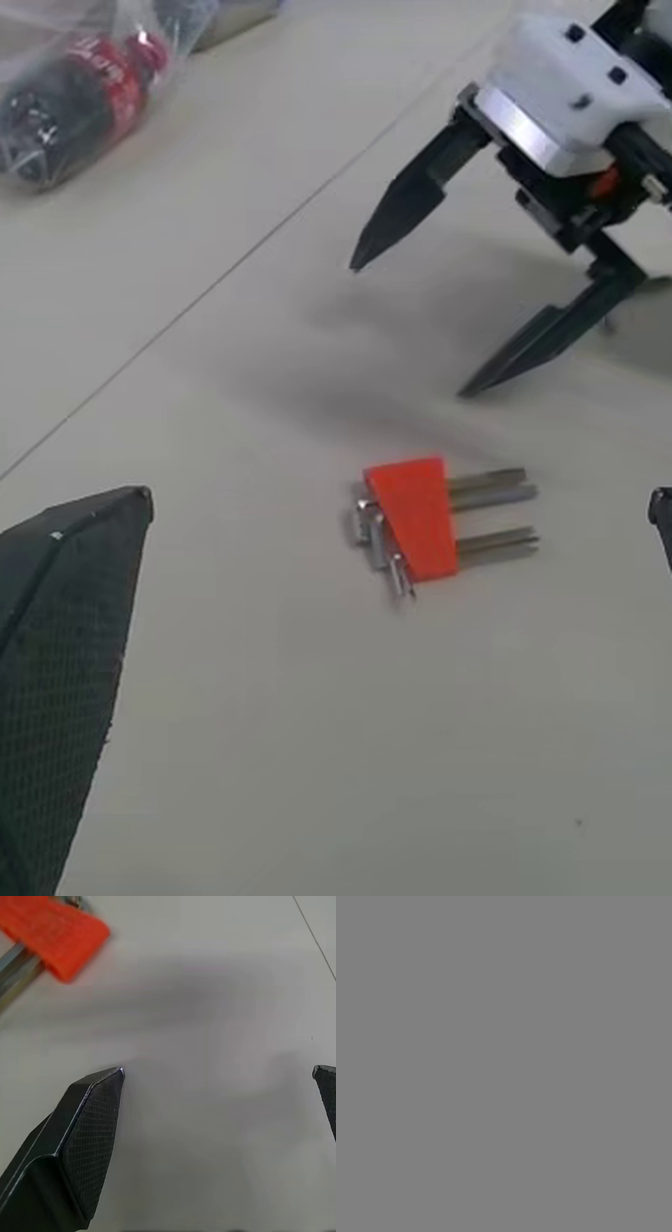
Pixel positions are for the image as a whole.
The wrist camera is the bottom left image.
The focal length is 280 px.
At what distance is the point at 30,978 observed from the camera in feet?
0.38

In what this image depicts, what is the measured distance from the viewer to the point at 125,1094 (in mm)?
105

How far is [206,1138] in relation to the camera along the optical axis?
10.7cm

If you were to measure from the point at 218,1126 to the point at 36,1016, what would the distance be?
8.4cm

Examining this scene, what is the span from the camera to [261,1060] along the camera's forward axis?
0.402 feet

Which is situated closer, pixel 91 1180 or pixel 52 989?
pixel 91 1180

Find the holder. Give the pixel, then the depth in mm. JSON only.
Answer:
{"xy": [43, 927], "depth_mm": 115}

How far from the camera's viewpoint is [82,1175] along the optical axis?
66 mm

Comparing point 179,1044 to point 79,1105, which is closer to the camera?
point 79,1105

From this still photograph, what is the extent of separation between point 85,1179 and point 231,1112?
0.213 feet

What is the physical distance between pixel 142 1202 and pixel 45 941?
0.10 m

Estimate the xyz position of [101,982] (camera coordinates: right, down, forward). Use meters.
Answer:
(-0.029, -0.036, 0.123)

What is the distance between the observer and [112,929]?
13.3 centimetres

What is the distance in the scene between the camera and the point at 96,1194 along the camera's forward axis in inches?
2.86

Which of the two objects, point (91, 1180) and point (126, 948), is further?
point (126, 948)

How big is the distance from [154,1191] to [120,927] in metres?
0.12

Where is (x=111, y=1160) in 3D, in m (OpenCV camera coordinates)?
(-0.018, 0.032, 0.092)

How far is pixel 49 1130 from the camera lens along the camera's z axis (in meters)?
0.06
